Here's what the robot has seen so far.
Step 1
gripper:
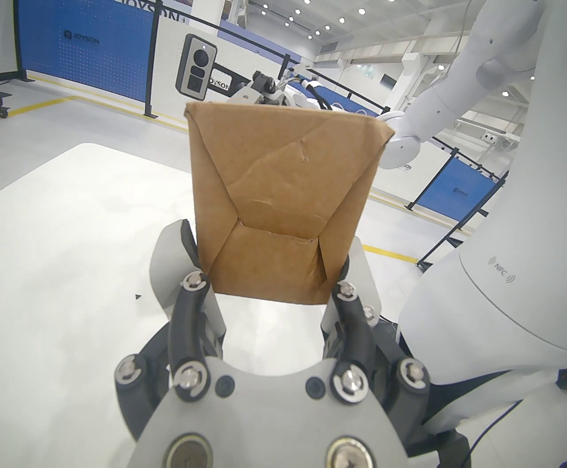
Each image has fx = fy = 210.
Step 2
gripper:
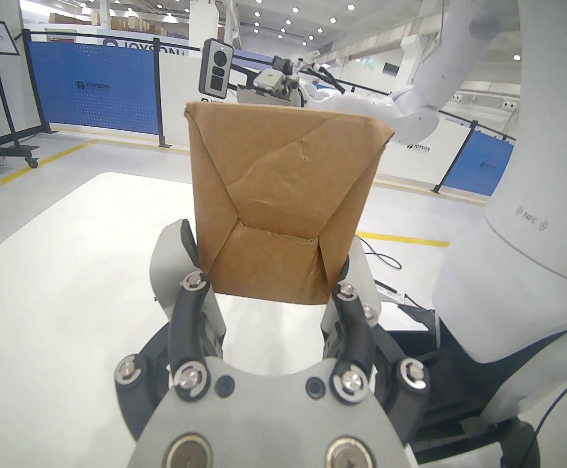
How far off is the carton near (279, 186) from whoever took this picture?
0.086 m
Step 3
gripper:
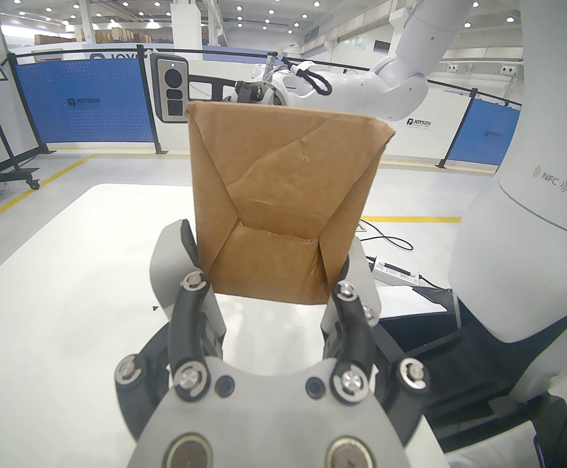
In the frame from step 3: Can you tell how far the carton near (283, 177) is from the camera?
0.086 m
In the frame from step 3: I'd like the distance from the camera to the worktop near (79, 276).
0.322 m
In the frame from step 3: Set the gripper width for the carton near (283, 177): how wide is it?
0.074 m
